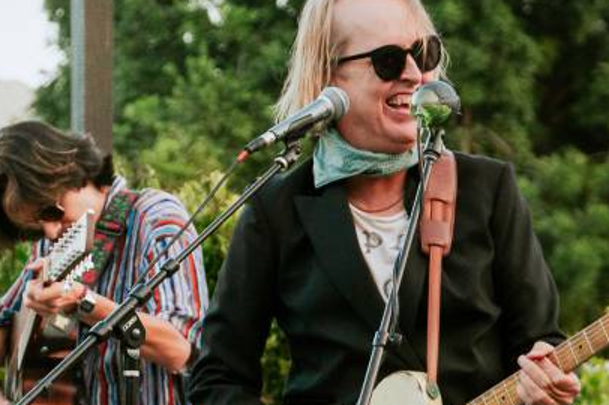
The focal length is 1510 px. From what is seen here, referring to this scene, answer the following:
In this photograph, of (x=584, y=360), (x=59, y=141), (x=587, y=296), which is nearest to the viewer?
(x=584, y=360)

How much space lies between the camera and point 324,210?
360 centimetres

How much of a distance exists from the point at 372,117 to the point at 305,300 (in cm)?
47

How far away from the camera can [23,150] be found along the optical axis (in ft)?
15.3

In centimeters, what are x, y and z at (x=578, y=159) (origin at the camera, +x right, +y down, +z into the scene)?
(336, -52, 1881)

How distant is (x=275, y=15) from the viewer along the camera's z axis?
1939 cm

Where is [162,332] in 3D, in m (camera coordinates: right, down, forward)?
(-0.39, 0.36, 4.16)

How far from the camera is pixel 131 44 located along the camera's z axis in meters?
20.1

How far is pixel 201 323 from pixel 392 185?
848 millimetres

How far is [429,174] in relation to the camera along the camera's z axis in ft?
11.1

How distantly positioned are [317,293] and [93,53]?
4.77 meters

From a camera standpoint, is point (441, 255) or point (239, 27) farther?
point (239, 27)

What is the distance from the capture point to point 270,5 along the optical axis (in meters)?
19.4

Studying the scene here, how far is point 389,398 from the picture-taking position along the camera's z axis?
3.43 metres

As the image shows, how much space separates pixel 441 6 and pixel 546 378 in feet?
50.9

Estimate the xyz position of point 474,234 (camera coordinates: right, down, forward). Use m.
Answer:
(0.39, 0.07, 3.48)

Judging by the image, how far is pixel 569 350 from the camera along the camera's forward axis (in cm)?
319

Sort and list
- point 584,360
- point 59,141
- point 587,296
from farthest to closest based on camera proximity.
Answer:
point 587,296
point 59,141
point 584,360

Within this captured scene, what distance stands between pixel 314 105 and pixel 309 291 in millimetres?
438

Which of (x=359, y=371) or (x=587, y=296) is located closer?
(x=359, y=371)

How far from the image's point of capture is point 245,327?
3.71m

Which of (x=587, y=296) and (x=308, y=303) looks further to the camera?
(x=587, y=296)

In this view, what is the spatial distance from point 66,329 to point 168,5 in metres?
16.3
